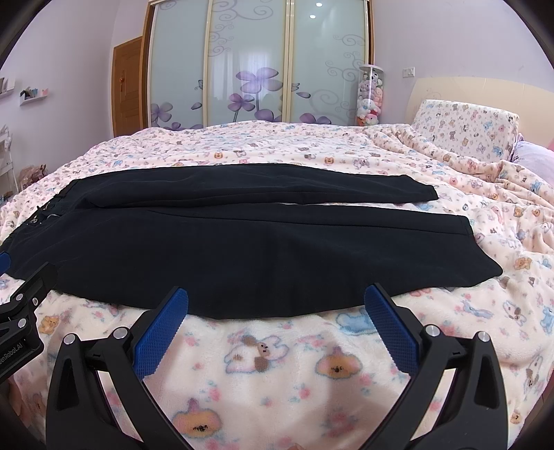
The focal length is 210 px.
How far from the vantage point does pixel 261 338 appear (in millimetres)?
133

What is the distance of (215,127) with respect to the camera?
1.13m

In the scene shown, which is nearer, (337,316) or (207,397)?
(207,397)

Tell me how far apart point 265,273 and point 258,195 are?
151 millimetres

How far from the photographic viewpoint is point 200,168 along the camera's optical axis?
382mm

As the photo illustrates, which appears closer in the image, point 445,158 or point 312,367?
point 312,367

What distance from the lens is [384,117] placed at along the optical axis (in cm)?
161.0

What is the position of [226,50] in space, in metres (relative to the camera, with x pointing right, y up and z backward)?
(-0.512, 1.791, -1.584)

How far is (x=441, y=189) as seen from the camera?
1.212 feet

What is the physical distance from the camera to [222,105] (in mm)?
1909

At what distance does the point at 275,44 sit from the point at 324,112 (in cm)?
91.0

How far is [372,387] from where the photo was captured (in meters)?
0.09

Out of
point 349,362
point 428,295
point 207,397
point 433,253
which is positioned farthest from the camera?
point 433,253

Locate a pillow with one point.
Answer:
(464, 130)

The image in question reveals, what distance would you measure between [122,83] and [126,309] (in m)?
3.61

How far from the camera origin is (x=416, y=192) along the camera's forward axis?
34.5cm

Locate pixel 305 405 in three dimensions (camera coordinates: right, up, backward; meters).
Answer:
(0.016, -0.099, -0.086)

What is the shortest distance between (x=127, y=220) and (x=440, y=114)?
1.23 metres
